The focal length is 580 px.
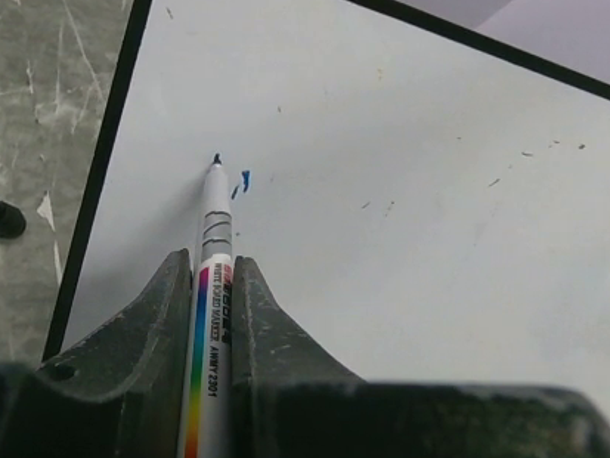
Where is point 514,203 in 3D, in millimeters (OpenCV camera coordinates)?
(86, -11, 250)

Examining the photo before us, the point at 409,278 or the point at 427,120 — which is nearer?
the point at 427,120

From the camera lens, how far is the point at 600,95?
243 mm

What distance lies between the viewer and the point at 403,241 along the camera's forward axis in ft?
0.791

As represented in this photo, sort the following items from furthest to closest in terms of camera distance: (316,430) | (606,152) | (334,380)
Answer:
1. (606,152)
2. (334,380)
3. (316,430)

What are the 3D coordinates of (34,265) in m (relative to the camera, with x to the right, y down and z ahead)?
(-0.164, 0.022, 0.336)

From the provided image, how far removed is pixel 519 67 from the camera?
0.746ft

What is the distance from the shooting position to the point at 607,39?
75.9 centimetres

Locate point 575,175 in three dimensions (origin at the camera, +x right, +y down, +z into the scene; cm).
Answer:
(11.3, -2.3, 25.4)

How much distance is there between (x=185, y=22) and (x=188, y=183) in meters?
0.055

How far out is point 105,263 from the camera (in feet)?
0.675

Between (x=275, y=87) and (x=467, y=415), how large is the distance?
177mm

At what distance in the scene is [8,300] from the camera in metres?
0.314

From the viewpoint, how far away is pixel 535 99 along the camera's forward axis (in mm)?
235

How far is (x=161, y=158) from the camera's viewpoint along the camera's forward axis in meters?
0.198

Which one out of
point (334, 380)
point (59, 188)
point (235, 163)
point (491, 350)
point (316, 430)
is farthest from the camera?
point (59, 188)

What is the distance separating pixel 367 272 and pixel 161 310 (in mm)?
148

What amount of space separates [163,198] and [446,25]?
0.121 m

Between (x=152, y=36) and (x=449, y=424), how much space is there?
0.174 metres

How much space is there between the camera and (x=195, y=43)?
0.614ft

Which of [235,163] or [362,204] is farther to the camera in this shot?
[362,204]

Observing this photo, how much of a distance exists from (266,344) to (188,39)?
0.129 m

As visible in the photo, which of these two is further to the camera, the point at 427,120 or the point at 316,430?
the point at 427,120
